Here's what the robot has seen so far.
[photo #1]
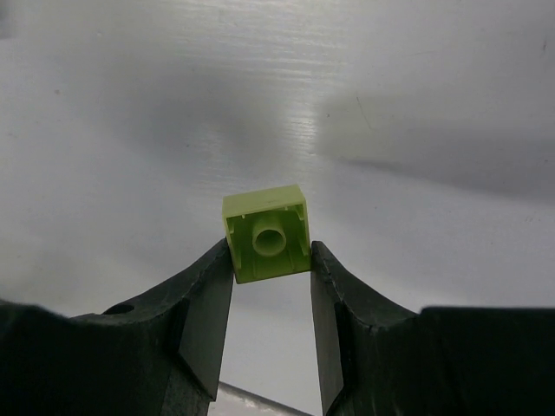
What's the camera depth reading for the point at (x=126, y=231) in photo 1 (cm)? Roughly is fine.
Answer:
28 centimetres.
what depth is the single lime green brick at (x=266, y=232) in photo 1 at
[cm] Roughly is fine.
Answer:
14 centimetres.
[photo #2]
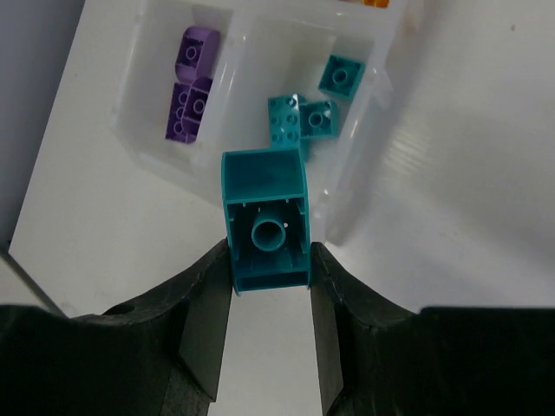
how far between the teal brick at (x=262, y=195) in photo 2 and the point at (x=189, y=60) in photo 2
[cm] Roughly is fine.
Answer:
29 centimetres.
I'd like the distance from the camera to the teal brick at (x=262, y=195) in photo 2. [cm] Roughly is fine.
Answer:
13 centimetres.
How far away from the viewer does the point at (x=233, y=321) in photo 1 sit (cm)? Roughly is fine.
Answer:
29 centimetres.
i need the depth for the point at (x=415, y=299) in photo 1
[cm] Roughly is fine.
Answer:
22 centimetres.
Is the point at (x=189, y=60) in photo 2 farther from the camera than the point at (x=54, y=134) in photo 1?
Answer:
Yes.
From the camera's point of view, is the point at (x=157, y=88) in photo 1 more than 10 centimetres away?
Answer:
Yes.
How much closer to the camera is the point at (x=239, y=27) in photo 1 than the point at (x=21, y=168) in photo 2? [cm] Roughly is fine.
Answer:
37 centimetres.
